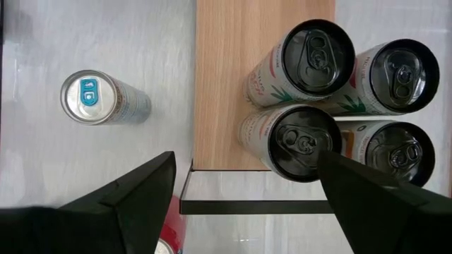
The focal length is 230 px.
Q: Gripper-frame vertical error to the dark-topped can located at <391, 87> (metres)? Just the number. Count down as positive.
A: -0.024
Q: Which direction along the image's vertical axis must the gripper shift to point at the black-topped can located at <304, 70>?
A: up
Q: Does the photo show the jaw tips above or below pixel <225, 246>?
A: Above
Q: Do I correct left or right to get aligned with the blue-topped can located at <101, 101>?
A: left
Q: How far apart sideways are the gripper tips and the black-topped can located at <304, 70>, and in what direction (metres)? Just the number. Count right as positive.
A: 0.044
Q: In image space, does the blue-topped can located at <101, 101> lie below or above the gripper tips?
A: Above
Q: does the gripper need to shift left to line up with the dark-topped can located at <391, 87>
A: No
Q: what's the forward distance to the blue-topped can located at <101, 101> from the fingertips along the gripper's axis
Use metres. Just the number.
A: 0.110
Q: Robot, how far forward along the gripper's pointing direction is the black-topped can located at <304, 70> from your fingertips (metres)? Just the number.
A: 0.069
